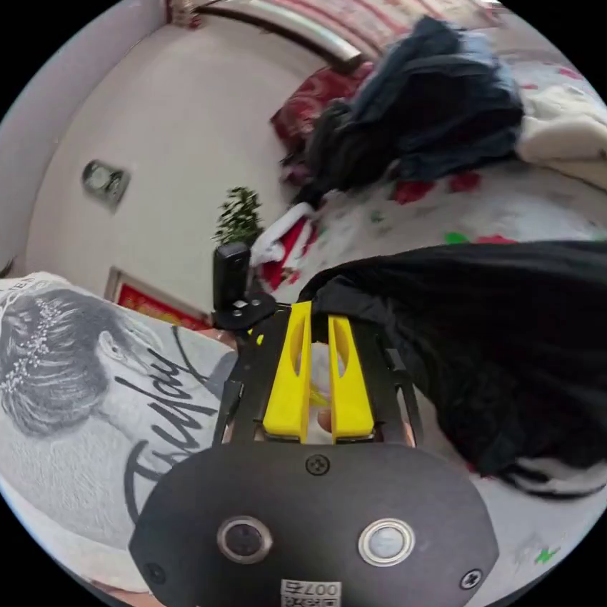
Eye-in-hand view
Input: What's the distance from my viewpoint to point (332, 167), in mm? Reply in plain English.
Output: From the viewpoint of this photo, point (332, 167) is 650 mm away.
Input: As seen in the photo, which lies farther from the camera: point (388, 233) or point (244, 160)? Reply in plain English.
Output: Of point (388, 233) and point (244, 160), the camera is farther from point (244, 160).
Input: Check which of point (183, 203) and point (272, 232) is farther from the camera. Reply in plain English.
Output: Of point (183, 203) and point (272, 232), the one farther from the camera is point (183, 203).
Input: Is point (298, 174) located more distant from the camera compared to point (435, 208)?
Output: Yes.
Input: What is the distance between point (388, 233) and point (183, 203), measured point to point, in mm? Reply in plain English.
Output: The direct distance between point (388, 233) and point (183, 203) works out to 1360 mm.
